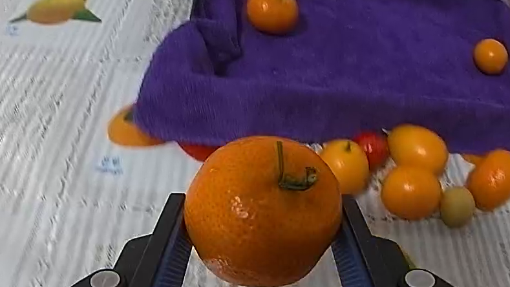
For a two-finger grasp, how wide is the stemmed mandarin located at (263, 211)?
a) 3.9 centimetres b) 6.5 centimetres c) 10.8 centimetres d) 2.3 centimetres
a
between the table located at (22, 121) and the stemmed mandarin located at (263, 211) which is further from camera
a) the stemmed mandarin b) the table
b
